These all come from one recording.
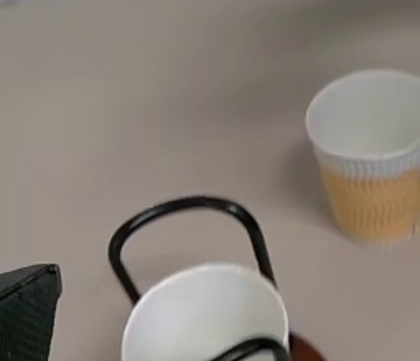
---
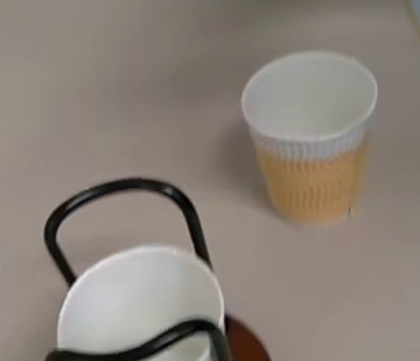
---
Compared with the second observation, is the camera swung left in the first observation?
Yes
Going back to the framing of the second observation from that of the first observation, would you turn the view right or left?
Right
